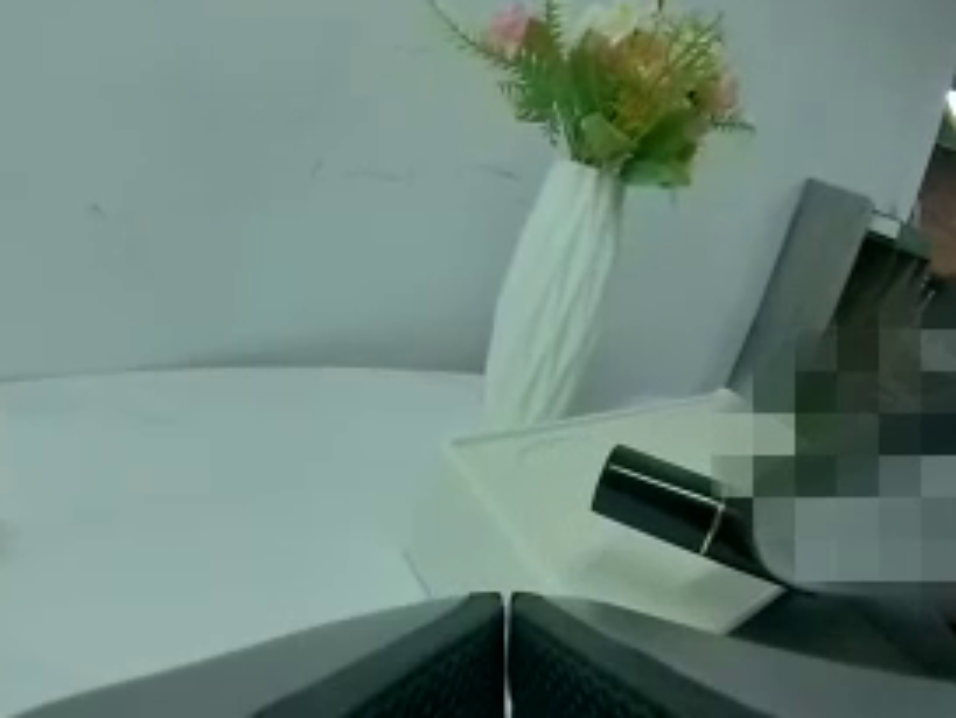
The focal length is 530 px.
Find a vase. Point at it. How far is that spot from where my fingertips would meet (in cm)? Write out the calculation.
Where the fingertips would meet: pixel (533, 576), depth ≈ 11.0 cm
Vase: pixel (565, 260), depth ≈ 31.9 cm
Ahead = object depth - fingertip depth = 31.9 - 11.0 = 20.9 cm
Right of the fingertips ≈ 3.4 cm
Down from the fingertips ≈ -9.7 cm
Straight-line distance = sqrt(ahead^2 + right^2 + down^2) = sqrt(20.9^2 + 3.4^2 + (-9.7)^2) = 23.3 cm
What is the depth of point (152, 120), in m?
0.295
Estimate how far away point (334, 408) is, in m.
0.379
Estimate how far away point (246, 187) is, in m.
0.351
